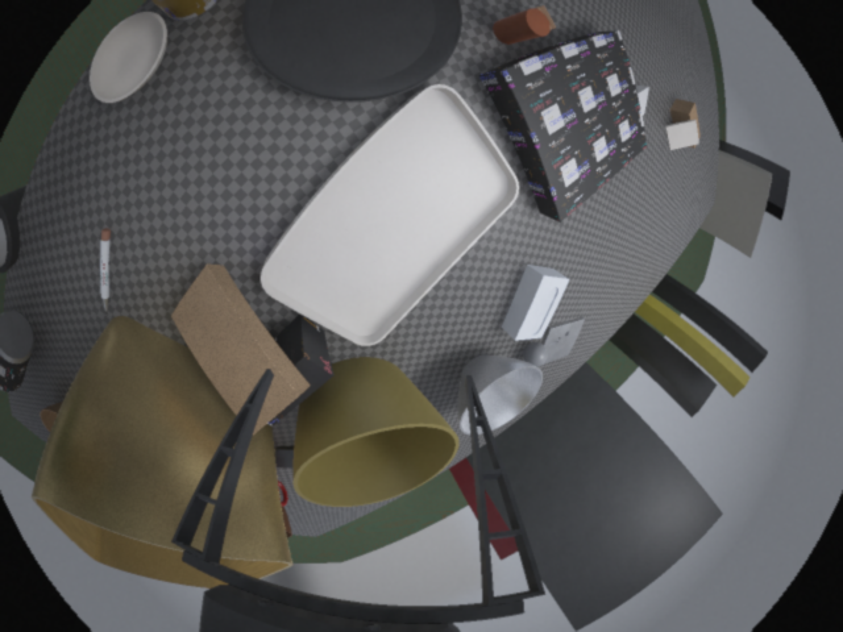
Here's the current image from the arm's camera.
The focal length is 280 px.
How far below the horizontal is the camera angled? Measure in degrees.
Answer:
49
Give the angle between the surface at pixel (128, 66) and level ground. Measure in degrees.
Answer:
0
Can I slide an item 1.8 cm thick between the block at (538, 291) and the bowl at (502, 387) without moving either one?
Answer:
Yes
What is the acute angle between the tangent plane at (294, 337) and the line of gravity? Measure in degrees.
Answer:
0
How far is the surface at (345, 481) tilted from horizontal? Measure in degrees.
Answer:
80
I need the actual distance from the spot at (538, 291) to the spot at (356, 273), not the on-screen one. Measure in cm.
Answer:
23.8
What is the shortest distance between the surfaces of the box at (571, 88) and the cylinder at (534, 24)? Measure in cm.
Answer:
1.8
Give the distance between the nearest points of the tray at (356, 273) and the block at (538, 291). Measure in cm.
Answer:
10.8
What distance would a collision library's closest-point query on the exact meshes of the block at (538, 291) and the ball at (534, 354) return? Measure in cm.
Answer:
3.4
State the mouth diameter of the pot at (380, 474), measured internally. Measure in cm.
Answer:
19.6
